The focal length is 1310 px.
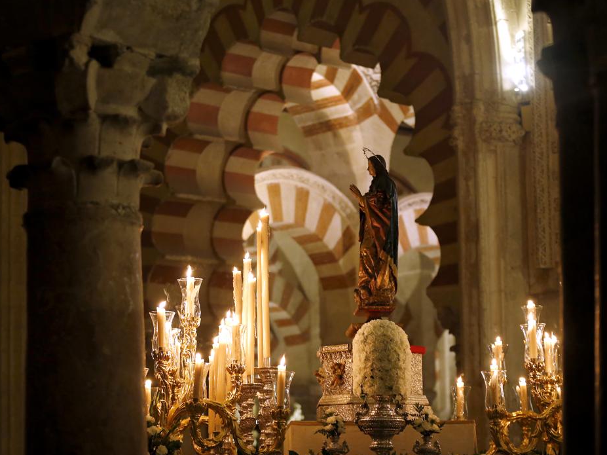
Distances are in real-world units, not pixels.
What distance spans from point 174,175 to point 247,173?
65cm

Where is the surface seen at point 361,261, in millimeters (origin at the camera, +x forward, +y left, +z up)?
(7555, -331, -196)

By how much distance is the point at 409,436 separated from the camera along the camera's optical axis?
294 inches

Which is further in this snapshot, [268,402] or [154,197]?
[154,197]

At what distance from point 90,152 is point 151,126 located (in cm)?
31

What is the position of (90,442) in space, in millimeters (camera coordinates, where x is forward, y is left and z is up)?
(4249, 690, -697)

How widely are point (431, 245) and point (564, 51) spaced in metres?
10.6

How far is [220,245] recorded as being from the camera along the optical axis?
423 inches

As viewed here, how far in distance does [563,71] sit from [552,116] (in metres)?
5.49

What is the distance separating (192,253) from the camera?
10.7 meters

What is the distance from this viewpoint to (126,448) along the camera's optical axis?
431cm

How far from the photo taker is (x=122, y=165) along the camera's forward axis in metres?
4.52

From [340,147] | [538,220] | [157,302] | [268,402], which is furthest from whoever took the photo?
[340,147]

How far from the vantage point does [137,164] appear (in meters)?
4.53

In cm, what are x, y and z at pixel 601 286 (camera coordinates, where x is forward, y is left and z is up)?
(313, -71, -14)

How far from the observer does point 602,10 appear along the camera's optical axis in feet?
10.4

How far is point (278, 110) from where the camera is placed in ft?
36.3

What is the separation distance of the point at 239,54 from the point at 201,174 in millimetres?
1037

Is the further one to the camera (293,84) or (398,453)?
(293,84)

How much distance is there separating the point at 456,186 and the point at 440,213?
252 mm

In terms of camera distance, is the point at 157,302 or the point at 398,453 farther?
the point at 157,302

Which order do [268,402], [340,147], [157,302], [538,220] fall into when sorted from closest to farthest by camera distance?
[268,402]
[538,220]
[157,302]
[340,147]

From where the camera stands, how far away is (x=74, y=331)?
170 inches
